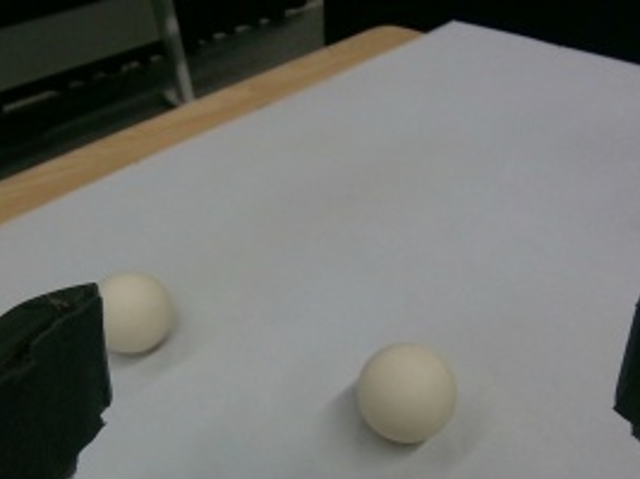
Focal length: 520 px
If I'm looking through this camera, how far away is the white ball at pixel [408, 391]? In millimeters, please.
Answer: It's roughly 197 mm from the lens.
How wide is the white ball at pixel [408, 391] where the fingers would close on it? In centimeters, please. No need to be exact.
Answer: 4 cm, roughly.
